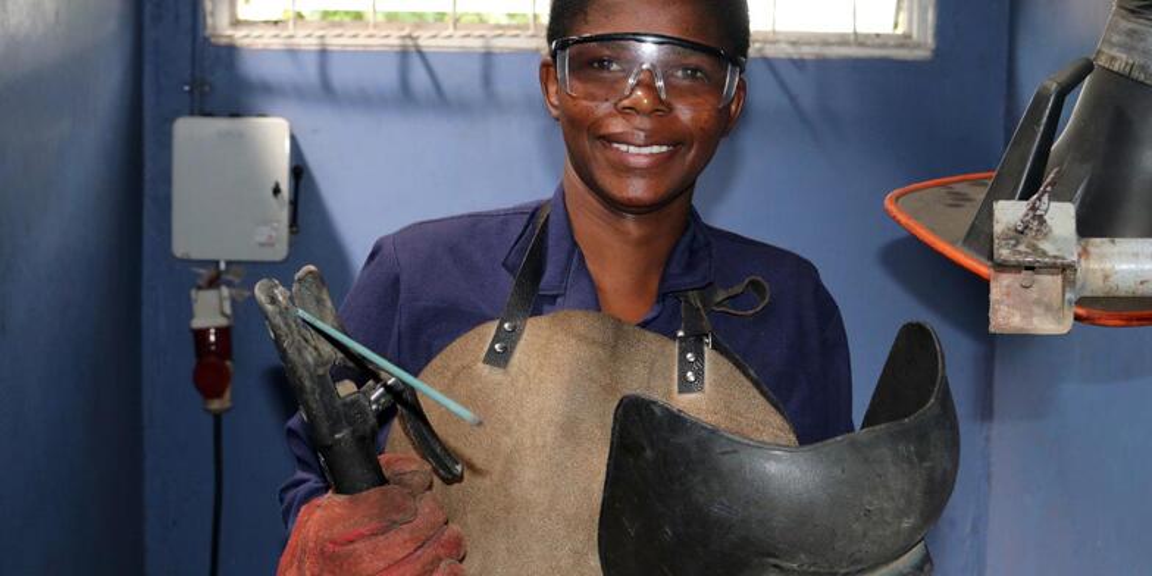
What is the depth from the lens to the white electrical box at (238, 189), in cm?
326.6
